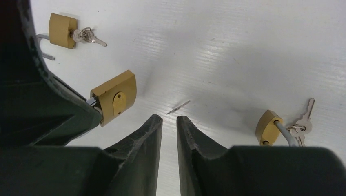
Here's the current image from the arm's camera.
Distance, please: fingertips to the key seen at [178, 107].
2.0 inches
